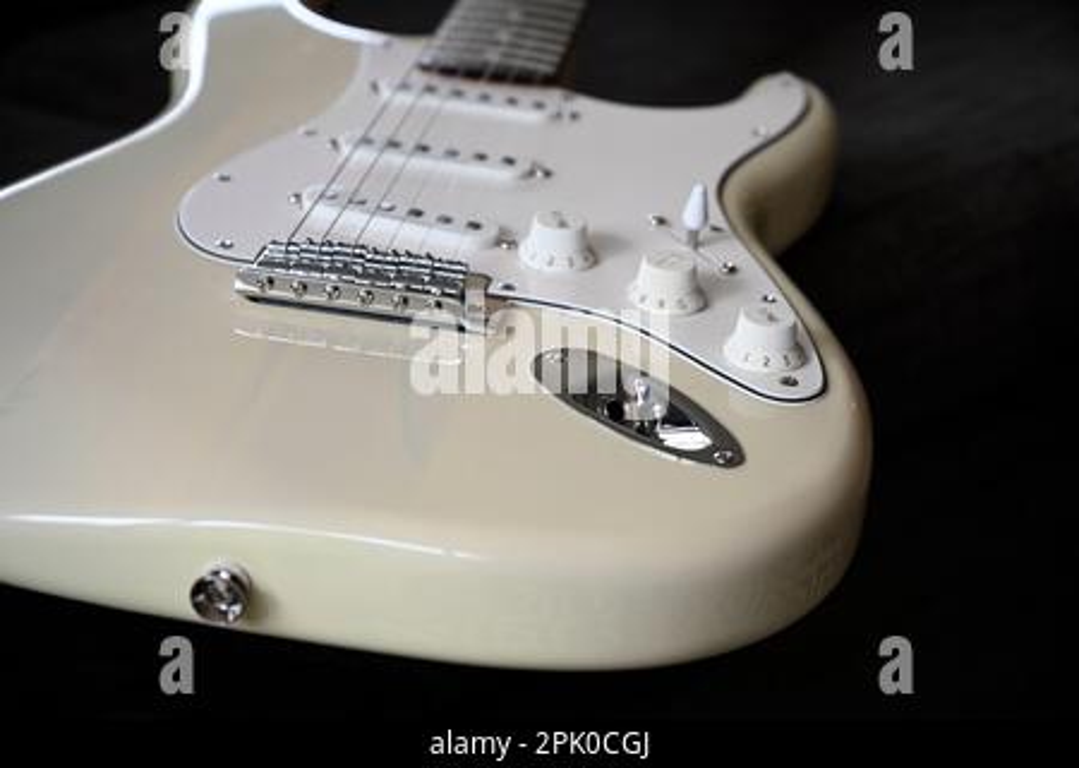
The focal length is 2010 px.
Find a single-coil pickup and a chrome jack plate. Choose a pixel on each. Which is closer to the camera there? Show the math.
Single-coil pickup: pixel (437, 157), depth ≈ 72.3 cm
Chrome jack plate: pixel (636, 406), depth ≈ 60.8 cm
Compare the depths: 60.8 < 72.3
Closer to the camera: chrome jack plate
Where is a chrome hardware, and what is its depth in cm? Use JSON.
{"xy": [368, 282], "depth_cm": 63.5}
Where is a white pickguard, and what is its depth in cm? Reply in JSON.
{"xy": [502, 190], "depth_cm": 71.0}
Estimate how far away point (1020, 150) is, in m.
0.931
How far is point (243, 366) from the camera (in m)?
0.612
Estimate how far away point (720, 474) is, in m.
0.584
